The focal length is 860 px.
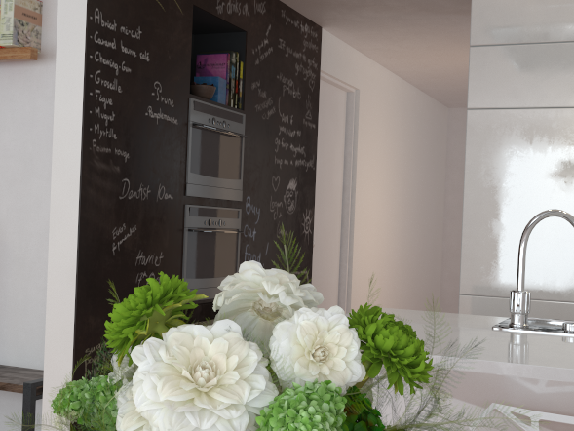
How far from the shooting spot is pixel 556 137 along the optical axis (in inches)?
162

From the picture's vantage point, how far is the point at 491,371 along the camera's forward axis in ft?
7.56

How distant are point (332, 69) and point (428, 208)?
2878 mm

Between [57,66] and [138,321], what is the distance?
291cm

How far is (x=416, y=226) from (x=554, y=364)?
573cm

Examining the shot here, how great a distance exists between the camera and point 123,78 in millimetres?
3582

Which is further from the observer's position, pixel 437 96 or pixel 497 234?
pixel 437 96

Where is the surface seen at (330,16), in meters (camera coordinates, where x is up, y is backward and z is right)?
(1.22, -5.31, 0.27)

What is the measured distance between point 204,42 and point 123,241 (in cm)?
155

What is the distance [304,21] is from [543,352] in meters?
3.37

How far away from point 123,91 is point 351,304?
10.6 ft

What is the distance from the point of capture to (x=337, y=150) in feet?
20.5

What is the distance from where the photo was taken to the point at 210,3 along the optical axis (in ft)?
13.9

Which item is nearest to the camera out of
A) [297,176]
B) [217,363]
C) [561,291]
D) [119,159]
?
[217,363]

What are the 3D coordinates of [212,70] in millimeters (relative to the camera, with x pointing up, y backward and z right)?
(754, -4523, -387)

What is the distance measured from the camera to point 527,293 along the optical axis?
110 inches

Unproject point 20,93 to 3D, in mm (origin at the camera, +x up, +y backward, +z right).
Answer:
(586, -4156, -1277)

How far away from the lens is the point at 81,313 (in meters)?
3.37

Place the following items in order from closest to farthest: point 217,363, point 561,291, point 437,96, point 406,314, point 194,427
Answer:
point 194,427
point 217,363
point 406,314
point 561,291
point 437,96

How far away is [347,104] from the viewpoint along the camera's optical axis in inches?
251

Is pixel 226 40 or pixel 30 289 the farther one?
pixel 226 40

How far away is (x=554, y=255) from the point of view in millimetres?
4089

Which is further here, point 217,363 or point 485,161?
point 485,161
